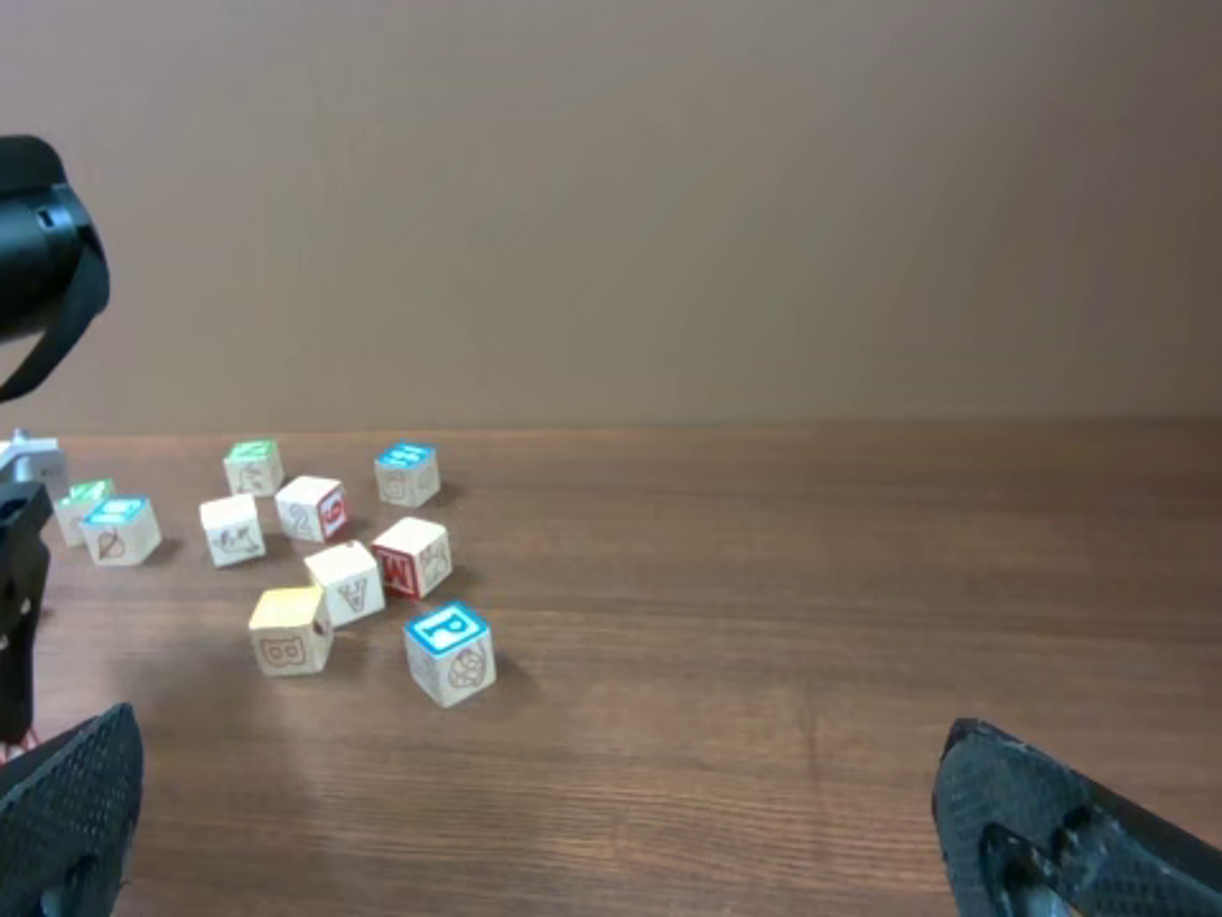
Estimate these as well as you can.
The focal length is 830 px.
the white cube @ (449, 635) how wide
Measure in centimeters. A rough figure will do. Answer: approximately 4 centimetres
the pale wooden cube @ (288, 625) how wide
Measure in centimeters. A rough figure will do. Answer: approximately 4 centimetres
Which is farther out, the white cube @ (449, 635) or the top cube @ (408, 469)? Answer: the top cube
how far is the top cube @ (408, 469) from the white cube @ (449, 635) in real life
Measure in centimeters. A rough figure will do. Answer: approximately 18 centimetres
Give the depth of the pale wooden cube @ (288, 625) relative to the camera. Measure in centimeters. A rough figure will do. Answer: approximately 38 centimetres
